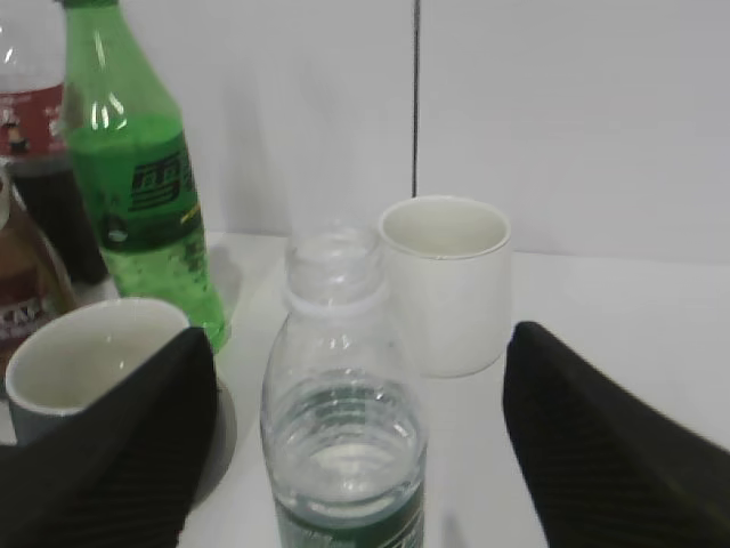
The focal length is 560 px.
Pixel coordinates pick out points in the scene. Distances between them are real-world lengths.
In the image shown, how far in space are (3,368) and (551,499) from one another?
1.044ft

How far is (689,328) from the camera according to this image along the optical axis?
362 mm

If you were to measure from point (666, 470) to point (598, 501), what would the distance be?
0.016 meters

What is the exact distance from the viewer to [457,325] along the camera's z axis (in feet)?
1.046

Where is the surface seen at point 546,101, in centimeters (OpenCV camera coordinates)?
(12.3, -10.4, 38.5)

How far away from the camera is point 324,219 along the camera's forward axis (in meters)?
0.477

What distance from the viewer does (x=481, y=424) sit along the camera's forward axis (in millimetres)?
303

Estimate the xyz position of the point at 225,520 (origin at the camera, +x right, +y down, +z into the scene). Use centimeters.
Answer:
(-6.6, 12.4, 26.2)

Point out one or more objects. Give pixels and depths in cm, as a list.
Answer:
- bottle (342, 434): 17.0 cm

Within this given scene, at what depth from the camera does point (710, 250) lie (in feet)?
1.367

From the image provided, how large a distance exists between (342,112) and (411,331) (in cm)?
18.2

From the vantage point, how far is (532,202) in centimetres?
42.9

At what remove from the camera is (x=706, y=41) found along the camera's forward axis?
1.139 feet

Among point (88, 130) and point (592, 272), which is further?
point (592, 272)

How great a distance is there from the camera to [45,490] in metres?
0.067

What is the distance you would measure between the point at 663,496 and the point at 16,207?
1.106 feet

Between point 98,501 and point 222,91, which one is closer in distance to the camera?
point 98,501

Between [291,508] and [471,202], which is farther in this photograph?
[471,202]
